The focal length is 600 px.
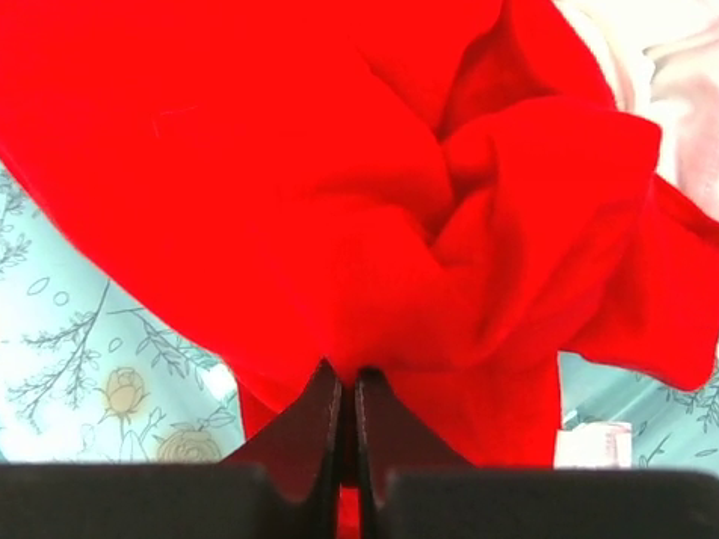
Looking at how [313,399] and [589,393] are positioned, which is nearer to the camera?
[313,399]

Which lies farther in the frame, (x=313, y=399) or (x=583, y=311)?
(x=583, y=311)

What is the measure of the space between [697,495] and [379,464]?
50mm

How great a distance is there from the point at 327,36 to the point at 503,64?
0.163 ft

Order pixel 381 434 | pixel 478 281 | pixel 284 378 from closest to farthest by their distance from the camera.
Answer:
pixel 381 434 < pixel 478 281 < pixel 284 378

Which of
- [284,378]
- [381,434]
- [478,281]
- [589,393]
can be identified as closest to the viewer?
[381,434]

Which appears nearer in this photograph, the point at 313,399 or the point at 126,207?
the point at 313,399

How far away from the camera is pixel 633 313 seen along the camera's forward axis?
16.6cm

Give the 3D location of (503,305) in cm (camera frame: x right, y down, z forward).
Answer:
(3.2, 0.8, 13.3)

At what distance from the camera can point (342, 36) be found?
0.148m

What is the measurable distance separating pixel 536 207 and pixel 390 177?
0.112 feet

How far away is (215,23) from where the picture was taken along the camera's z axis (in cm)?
14.7

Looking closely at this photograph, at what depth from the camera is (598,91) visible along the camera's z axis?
0.529ft

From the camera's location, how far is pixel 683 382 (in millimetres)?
169

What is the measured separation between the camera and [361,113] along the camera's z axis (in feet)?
0.457

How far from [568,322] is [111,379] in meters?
0.188

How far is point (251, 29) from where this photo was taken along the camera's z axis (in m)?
0.146

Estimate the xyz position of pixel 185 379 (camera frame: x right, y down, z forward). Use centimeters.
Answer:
(-7.3, 4.6, 24.6)

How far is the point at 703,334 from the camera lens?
17.0 cm

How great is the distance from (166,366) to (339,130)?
0.151 meters

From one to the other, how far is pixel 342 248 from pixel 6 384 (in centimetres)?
19.7

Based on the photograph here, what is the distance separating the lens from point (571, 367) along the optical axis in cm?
23.8

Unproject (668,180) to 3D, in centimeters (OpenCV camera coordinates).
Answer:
(9.7, -2.8, 18.7)
